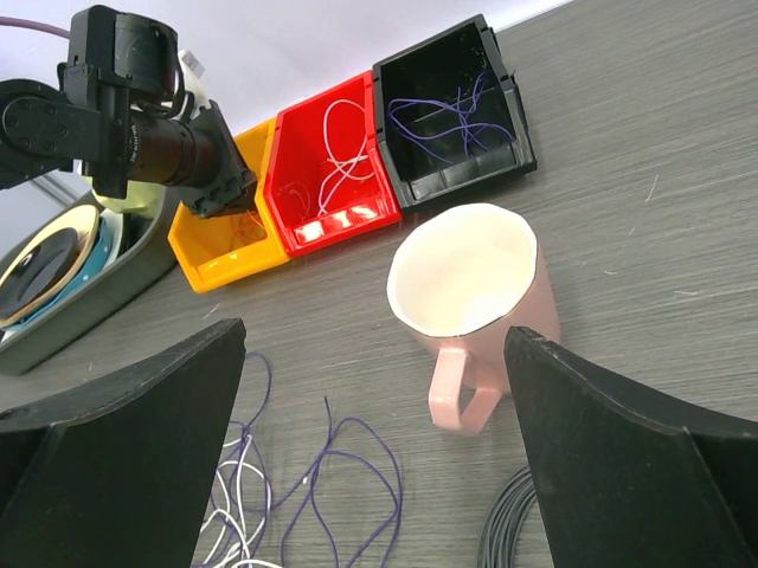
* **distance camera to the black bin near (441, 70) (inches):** 18.9
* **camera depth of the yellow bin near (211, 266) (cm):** 47.7
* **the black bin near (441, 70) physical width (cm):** 12.1
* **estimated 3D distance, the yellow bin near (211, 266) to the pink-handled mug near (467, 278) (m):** 0.298
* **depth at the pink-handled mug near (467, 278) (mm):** 286
